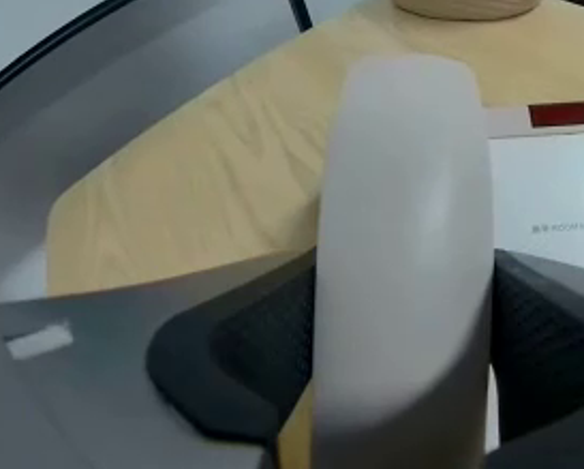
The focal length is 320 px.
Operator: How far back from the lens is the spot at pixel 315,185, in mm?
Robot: 232 millimetres
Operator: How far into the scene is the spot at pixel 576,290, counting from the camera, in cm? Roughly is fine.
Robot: 6 centimetres
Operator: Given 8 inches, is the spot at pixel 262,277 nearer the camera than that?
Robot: yep
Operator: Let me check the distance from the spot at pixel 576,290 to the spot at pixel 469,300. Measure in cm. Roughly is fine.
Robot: 3 centimetres
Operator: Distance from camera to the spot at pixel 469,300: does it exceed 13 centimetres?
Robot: nope
